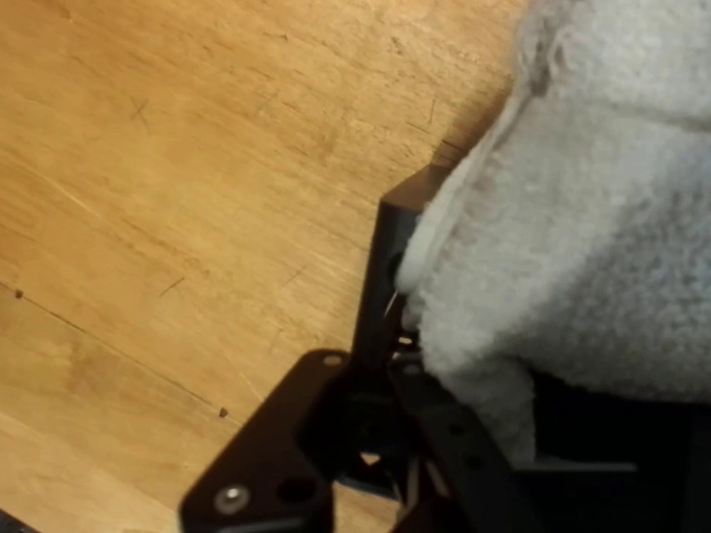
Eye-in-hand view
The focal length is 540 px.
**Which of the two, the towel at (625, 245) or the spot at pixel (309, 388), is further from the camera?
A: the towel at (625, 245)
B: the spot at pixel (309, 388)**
B

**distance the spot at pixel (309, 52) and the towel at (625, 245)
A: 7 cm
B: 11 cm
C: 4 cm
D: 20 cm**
D

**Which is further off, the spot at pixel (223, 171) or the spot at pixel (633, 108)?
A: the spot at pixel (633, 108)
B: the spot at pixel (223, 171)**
B

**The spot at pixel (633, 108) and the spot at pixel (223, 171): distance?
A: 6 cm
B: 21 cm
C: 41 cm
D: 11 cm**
B

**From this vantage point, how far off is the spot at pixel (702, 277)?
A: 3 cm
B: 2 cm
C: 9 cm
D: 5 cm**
C

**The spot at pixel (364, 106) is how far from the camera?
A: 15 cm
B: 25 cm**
B

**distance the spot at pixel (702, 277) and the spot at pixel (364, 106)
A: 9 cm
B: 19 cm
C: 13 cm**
B

